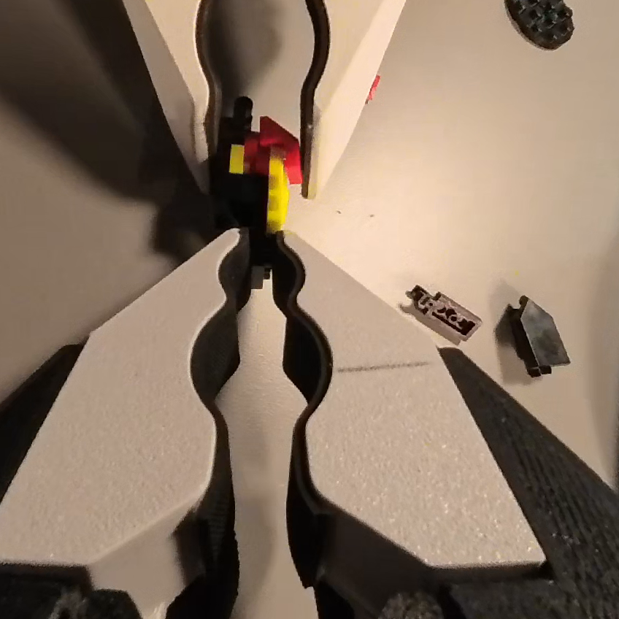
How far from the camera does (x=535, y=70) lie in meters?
0.24

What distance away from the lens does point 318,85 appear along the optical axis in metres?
0.13

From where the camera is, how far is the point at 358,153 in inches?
7.33

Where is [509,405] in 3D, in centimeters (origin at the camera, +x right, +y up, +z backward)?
(2.8, -1.4, -8.8)

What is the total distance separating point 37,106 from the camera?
0.14 metres

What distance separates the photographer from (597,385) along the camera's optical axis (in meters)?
0.20

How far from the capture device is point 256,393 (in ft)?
0.49

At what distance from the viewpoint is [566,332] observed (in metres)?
0.20

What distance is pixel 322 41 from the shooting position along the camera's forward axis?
0.429 feet

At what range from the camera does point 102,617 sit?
5.9 centimetres
